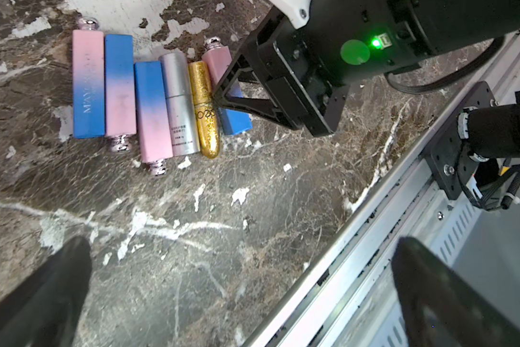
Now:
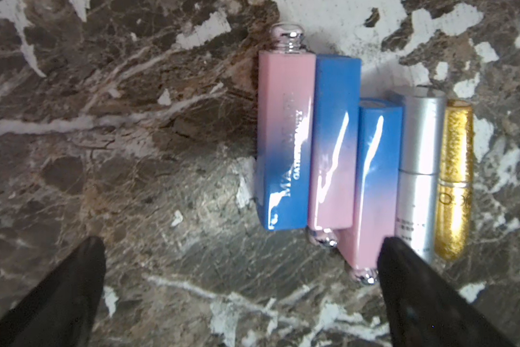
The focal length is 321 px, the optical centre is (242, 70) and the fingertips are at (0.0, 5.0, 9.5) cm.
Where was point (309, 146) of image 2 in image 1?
[102, 82]
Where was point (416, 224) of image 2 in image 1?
[181, 126]
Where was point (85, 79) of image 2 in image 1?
out of view
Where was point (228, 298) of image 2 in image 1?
[55, 214]
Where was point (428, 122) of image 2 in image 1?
[177, 65]
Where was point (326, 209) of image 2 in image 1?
[117, 120]
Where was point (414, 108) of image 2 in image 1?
[167, 59]
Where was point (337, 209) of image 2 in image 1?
[125, 120]
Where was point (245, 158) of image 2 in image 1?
[64, 106]
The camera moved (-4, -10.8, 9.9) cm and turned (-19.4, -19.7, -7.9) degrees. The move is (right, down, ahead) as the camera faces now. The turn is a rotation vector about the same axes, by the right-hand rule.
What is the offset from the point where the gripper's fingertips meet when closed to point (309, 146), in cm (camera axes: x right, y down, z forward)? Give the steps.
In image 1: (102, 82)
Lens distortion: small
Without the rotation = (102, 82) rotated by (19.4, 19.7, 7.9) degrees = (224, -38)
Shift in y = -38 − 146 = -184 px
Pixels from centre = -38 − 70 = -108 px
Depth = (focal length × move down − pixels from centre × move ahead) ÷ shift = (321 × (-10.8) − (-108) × 9.9) ÷ (-184) = (-3466.8 − (-1069.2)) ÷ (-184) = -2397.6 ÷ (-184) = 13.0 cm
Right of the camera ≈ 2.7 cm
Down from the camera ≈ 2.9 cm
Offset = (right, down, depth) − fingertips = (2.7, 2.9, 13.0) − (0.0, 5.0, 9.5) = (2.7, -2.1, 3.5) cm
If I closed now, would that point be between the fingertips? no
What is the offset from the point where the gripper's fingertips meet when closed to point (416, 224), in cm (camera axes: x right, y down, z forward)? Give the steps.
In image 1: (181, 126)
Lens distortion: small
Without the rotation = (181, 126) rotated by (19.4, 19.7, 7.9) degrees = (294, 14)
Shift in y = 14 − 224 = -210 px
Pixels from centre = 14 − 70 = -56 px
Depth = (focal length × move down − pixels from centre × move ahead) ÷ shift = (321 × (-10.8) − (-56) × 9.9) ÷ (-210) = (-3466.8 − (-554.4)) ÷ (-210) = -2912.4 ÷ (-210) = 13.9 cm
Right of the camera ≈ 7.6 cm
Down from the camera ≈ 6.2 cm
Offset = (right, down, depth) − fingertips = (7.6, 6.2, 13.9) − (0.0, 5.0, 9.5) = (7.6, 1.2, 4.4) cm
If I closed now, would that point be between the fingertips? no
